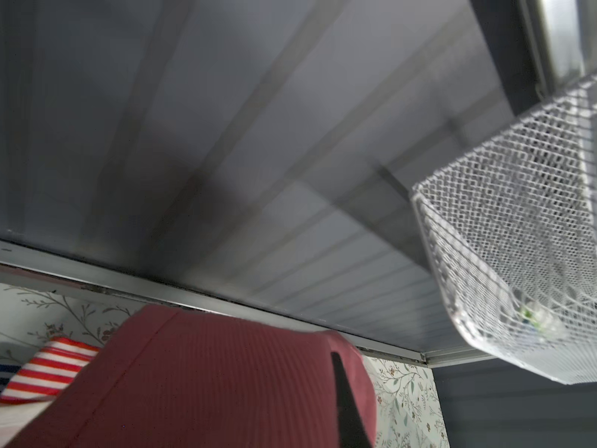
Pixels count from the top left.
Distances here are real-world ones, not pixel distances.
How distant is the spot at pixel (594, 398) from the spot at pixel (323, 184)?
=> 82.8 cm or so.
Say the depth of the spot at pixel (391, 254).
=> Close to 32.3 cm.
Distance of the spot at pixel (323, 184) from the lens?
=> Somewhere near 22.7 cm.
